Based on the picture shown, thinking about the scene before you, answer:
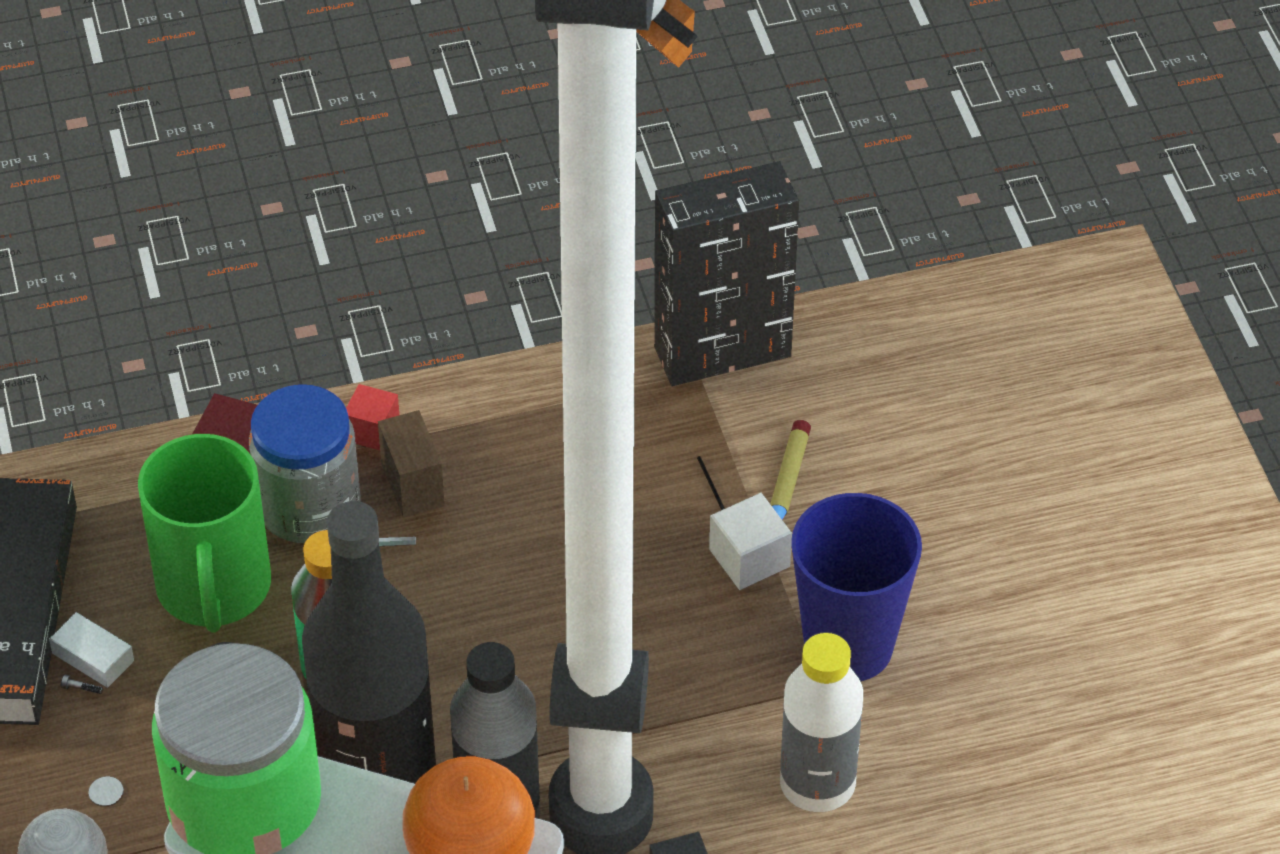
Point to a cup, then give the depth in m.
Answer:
[859,564], 2.376 m

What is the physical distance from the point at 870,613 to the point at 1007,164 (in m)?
1.561

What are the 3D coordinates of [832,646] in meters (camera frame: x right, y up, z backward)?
(0.121, -0.138, -2.221)

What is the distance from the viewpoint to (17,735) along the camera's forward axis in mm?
2348

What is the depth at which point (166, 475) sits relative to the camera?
7.822 ft

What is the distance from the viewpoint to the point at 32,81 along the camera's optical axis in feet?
12.695

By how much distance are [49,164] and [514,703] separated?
5.718ft

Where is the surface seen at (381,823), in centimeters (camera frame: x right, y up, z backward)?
(-14.6, -22.5, -199.9)

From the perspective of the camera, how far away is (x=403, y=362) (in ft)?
11.843

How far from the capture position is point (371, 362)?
361.0 centimetres

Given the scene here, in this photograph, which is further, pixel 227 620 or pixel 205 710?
pixel 227 620

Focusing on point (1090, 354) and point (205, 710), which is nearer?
point (205, 710)

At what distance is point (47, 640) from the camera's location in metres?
2.375

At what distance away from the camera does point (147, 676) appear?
7.805 feet

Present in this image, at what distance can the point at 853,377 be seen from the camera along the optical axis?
8.370 feet

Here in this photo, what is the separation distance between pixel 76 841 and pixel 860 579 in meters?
0.552

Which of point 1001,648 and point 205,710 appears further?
point 1001,648

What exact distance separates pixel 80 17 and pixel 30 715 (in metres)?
1.727
